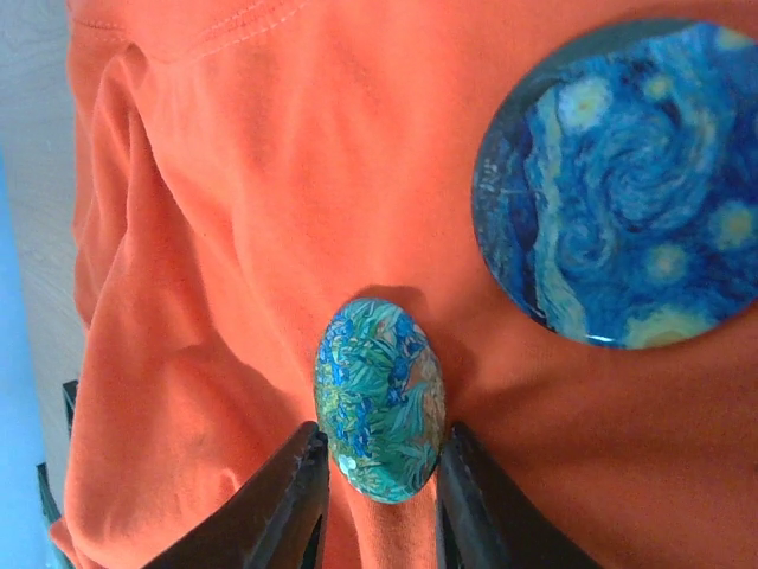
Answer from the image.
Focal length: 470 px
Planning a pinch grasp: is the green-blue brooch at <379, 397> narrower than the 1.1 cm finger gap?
No
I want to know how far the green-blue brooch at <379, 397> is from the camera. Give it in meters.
About 0.083 m
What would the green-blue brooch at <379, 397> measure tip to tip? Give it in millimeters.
About 38 mm
